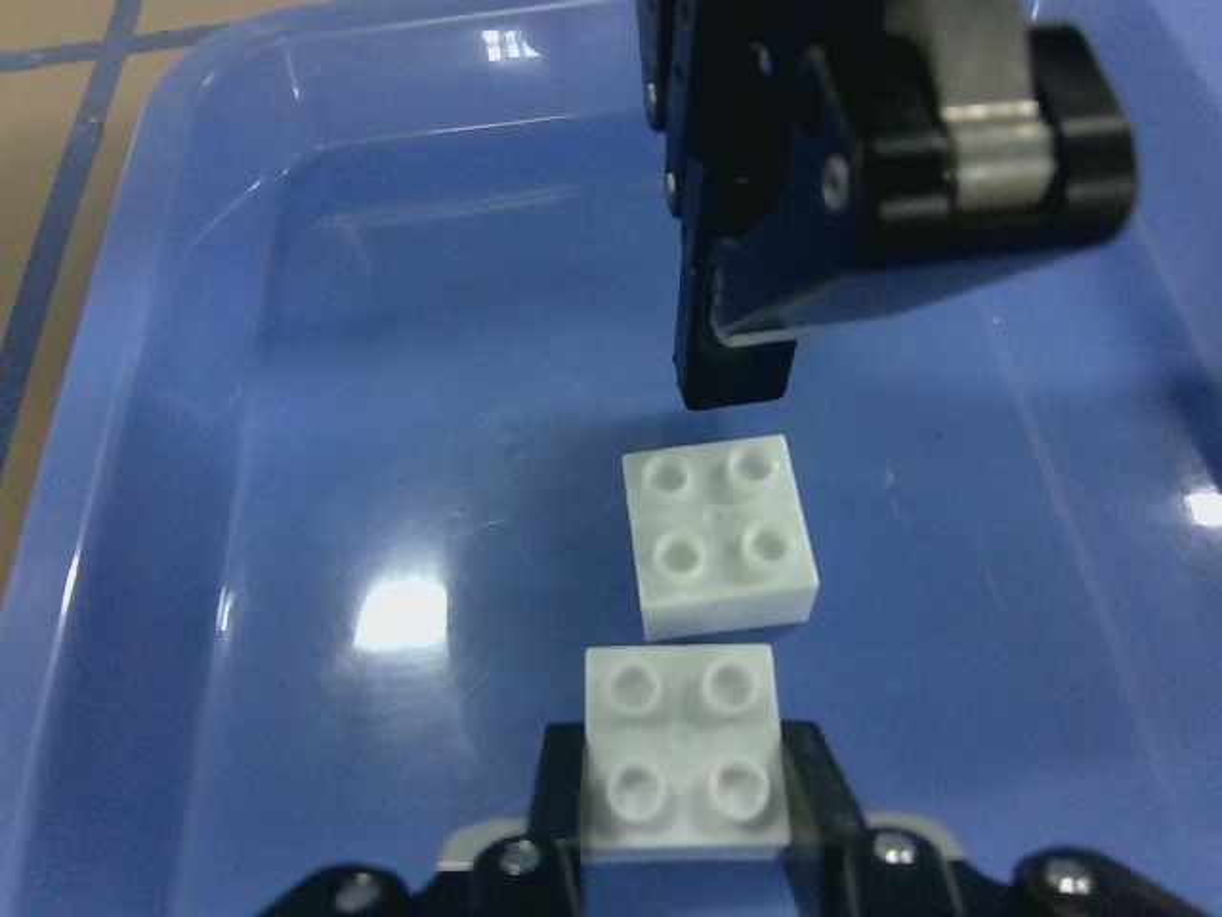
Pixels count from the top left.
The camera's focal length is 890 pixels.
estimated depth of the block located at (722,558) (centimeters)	16
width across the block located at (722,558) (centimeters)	3
